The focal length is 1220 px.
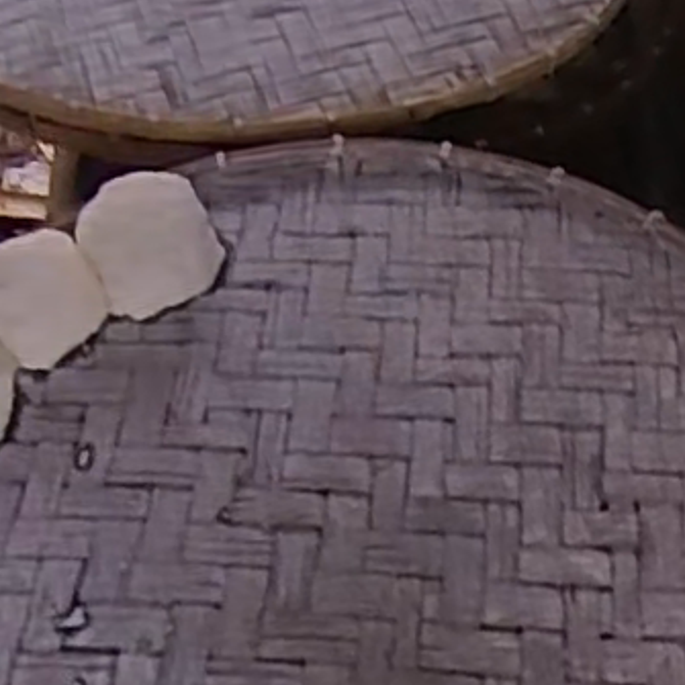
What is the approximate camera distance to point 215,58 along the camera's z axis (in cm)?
91.5

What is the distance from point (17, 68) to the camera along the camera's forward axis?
902 mm

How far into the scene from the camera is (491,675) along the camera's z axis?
2.267ft

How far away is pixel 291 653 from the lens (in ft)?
2.28

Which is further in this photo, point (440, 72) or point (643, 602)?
point (440, 72)

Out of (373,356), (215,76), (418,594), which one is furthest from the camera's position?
(215,76)

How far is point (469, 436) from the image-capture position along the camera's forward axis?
76.4 cm

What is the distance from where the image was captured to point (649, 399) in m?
0.77

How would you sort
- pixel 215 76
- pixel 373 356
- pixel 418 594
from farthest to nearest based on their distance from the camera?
pixel 215 76
pixel 373 356
pixel 418 594

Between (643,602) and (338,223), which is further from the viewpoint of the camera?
(338,223)

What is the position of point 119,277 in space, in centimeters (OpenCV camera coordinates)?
(-14.0, -4.2, 77.7)

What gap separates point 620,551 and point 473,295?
0.19m

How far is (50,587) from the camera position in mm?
720

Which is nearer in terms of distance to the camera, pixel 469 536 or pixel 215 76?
pixel 469 536

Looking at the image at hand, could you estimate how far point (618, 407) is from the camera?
76.8 centimetres

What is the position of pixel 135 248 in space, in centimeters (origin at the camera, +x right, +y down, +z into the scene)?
(-12.6, -5.8, 75.4)

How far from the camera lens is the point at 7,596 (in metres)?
0.72

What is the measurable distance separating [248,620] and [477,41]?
1.596 feet

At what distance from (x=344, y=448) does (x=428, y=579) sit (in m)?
0.10

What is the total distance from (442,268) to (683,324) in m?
0.16

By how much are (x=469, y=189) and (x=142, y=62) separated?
269 mm

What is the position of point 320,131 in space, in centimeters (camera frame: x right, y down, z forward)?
(-1.6, -15.1, 86.2)

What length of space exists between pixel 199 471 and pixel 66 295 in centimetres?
14.1
